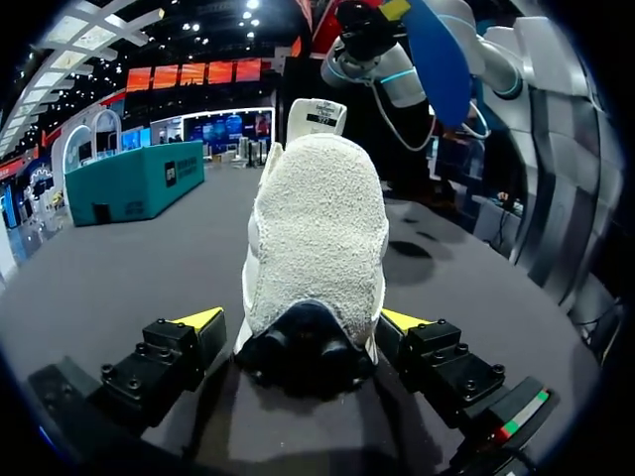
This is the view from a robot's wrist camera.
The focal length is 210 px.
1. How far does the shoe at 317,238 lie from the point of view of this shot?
That's 63 mm.
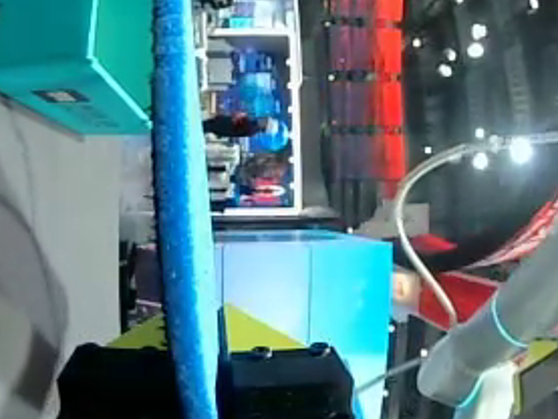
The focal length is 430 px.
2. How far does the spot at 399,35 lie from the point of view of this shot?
That's 6758 mm.
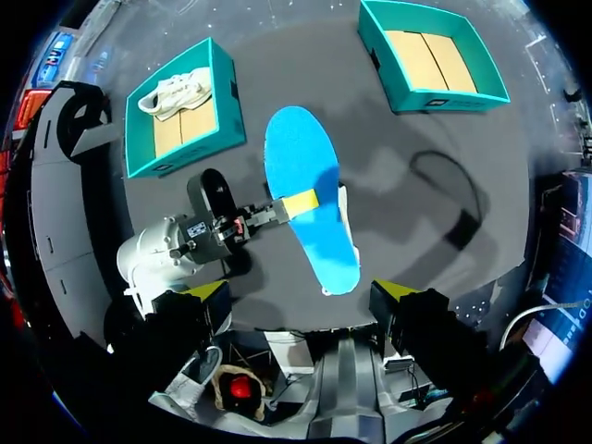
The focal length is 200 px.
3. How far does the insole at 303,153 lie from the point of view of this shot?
That's 226 mm.
